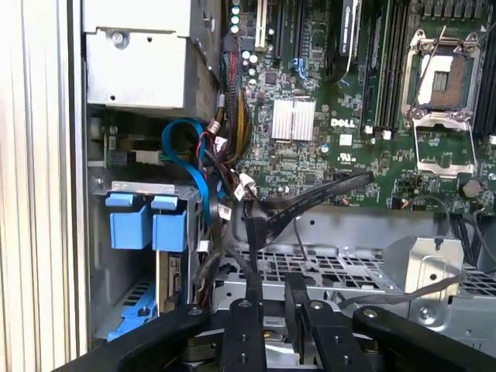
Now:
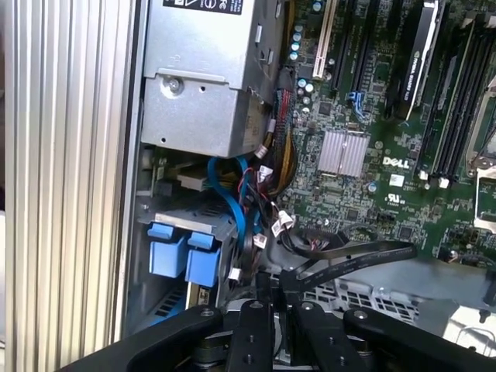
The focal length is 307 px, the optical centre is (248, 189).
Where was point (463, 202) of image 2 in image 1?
[405, 153]
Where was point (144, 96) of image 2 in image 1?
[86, 53]
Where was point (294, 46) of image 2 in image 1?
[233, 20]
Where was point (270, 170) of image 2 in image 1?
[226, 140]
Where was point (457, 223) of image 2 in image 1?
[403, 173]
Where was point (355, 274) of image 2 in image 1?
[320, 239]
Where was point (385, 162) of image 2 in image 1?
[333, 124]
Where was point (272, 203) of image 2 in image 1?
[232, 170]
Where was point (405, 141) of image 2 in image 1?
[348, 102]
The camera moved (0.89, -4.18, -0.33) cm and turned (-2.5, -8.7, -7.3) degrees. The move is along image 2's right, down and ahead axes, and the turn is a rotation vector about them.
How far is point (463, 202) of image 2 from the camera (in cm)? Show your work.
In image 1: (405, 153)
Lens distortion: small
With the camera's turn undone = (405, 153) rotated by (2.5, 8.7, 7.3) degrees = (475, 161)
Disparity in y = 161 - 202 = -41 px
Pixels from centre = 161 - 189 = -28 px
Depth = (focal length * move down - pixels from centre * move ahead) / disparity = (307 * (-4.18) - (-28) * (-0.33)) / (-41) = (-1283.26 - 9.24) / (-41) = -1292.5 / (-41) = 31.5 cm
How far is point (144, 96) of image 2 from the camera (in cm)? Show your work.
In image 1: (86, 53)
Lens distortion: small
With the camera's turn undone = (86, 53) rotated by (2.5, 8.7, 7.3) degrees = (157, 30)
Disparity in y = 30 - 96 = -66 px
Pixels from centre = 30 - 189 = -159 px
Depth = (focal length * move down - pixels from centre * move ahead) / disparity = (307 * (-4.18) - (-159) * (-0.33)) / (-66) = (-1283.26 - 52.47) / (-66) = -1335.73 / (-66) = 20.2 cm
